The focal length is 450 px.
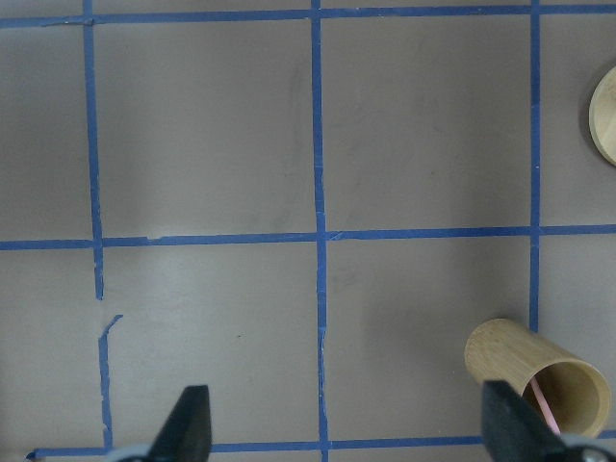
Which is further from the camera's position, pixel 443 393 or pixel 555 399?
pixel 443 393

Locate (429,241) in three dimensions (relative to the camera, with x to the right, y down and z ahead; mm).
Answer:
(132, 11, 494)

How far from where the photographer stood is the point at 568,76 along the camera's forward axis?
1.581 feet

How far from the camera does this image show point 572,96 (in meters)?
0.48

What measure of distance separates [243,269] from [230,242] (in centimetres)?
3.3

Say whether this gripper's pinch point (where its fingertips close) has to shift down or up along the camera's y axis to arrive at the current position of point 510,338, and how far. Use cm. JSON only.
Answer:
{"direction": "down", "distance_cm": 4.8}

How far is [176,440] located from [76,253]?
44.1 cm

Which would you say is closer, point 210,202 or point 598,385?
point 598,385

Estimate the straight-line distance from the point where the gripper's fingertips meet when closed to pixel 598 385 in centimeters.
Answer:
33.5

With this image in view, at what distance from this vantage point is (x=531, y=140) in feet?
1.60

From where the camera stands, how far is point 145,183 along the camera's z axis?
19.14 inches

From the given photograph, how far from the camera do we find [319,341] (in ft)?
1.64

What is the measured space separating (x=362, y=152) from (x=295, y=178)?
0.257 feet

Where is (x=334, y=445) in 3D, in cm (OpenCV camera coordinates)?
(2.8, 24.3, 50.8)

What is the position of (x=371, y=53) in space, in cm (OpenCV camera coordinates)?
(6.5, -19.0, 47.8)

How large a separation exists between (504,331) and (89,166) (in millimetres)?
473

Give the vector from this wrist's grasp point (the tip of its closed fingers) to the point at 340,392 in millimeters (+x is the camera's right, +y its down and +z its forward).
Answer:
(22, 124, 344)

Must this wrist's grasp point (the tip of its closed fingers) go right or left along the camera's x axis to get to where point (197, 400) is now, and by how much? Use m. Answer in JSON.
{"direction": "left", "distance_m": 0.045}

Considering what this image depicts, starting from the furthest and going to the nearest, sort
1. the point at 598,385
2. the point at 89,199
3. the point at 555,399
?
the point at 89,199 > the point at 555,399 > the point at 598,385

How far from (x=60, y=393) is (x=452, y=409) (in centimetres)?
44.3

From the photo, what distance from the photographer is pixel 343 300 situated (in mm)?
498

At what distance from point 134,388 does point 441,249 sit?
1.234ft

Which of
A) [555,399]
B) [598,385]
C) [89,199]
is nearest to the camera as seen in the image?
[598,385]

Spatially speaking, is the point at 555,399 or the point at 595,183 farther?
the point at 595,183

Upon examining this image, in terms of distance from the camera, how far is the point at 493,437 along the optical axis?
0.14 m

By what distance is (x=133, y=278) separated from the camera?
493mm

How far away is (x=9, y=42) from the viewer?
474mm
